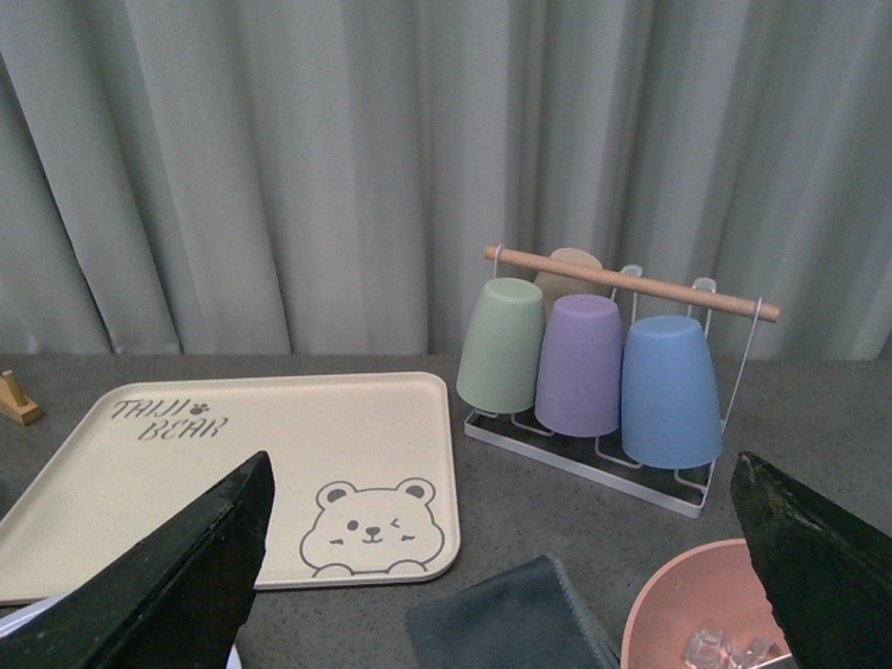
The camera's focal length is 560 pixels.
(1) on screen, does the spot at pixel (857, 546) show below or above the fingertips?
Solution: below
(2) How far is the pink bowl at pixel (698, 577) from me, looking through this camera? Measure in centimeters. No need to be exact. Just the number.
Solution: 33
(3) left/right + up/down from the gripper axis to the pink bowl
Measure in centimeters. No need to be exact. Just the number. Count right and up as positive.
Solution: (14, -21)
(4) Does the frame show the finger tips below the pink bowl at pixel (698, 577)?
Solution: no
